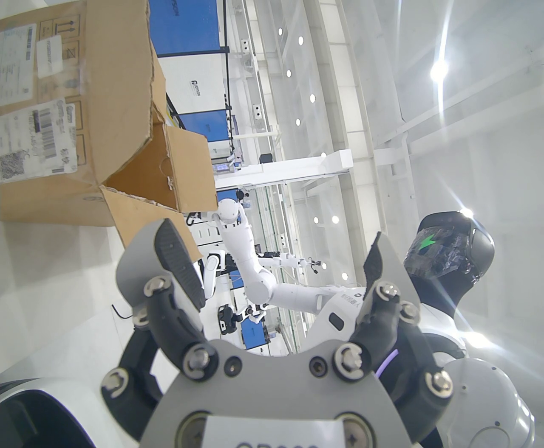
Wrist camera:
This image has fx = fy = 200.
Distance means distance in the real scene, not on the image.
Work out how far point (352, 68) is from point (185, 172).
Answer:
Approximately 611.3cm
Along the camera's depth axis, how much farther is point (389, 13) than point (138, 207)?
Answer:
Approximately 338.7cm
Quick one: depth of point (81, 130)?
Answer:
Approximately 19.2cm
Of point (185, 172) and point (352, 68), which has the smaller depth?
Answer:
Point (185, 172)
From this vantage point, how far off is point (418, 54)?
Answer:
Approximately 340.4cm
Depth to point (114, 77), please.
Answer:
Approximately 17.2cm
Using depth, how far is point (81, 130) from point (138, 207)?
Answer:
Approximately 10.4cm
